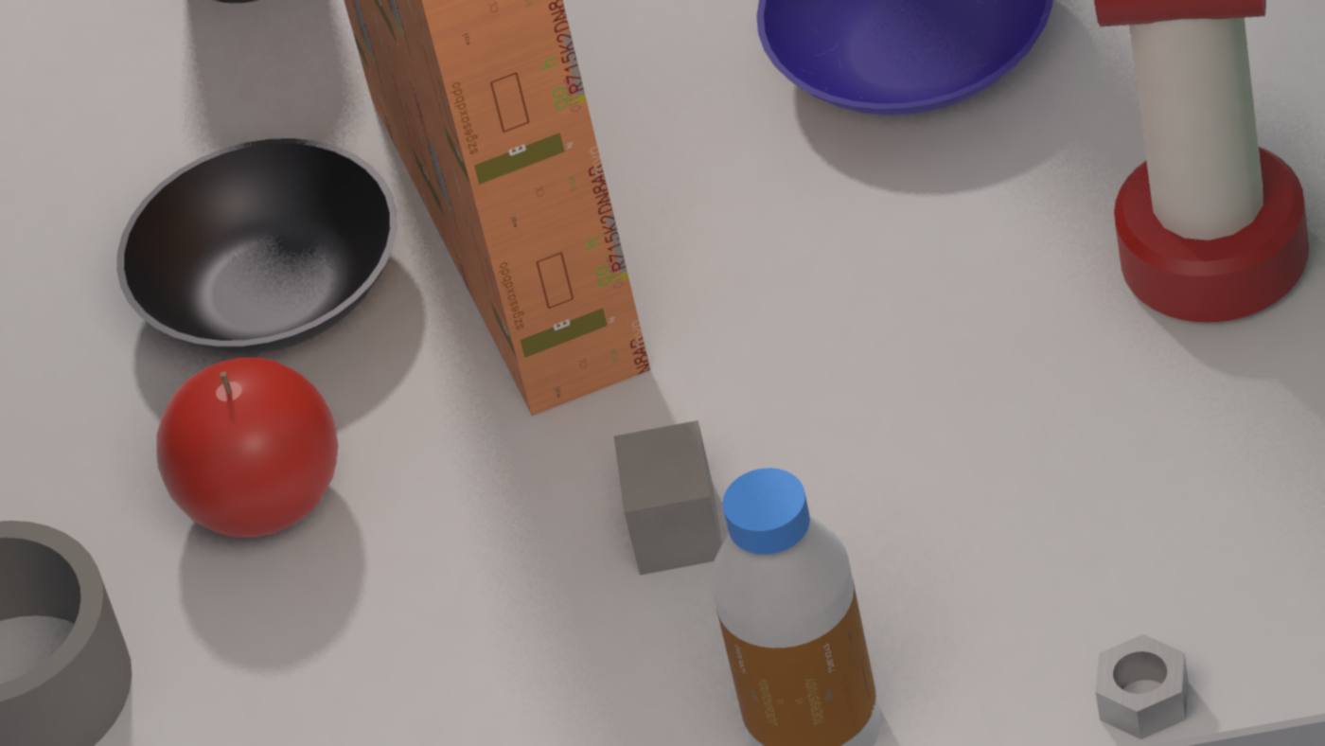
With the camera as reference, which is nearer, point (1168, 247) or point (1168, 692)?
point (1168, 692)

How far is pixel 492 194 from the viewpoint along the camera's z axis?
6.602ft

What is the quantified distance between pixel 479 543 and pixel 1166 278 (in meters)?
0.290

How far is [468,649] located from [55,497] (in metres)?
0.201

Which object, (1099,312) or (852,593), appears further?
(1099,312)

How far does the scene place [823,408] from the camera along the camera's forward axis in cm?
208.0

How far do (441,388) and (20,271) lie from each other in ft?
0.677

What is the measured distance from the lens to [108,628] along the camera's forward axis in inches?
79.24

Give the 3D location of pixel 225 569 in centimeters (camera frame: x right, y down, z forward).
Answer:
(-17.3, 7.8, 207.3)

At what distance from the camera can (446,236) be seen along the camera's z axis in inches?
84.96

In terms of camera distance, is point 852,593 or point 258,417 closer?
point 852,593

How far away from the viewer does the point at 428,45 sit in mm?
1968

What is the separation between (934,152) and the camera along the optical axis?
2167 millimetres

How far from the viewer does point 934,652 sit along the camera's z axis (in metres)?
1.986

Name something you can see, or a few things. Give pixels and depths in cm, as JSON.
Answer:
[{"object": "bottle", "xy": [791, 620], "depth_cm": 188.8}, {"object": "block", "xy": [668, 497], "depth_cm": 201.1}]

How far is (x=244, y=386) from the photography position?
2.047 m

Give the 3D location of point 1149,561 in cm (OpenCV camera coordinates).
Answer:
(18.6, 7.2, 200.0)

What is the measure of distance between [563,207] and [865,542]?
0.575 ft
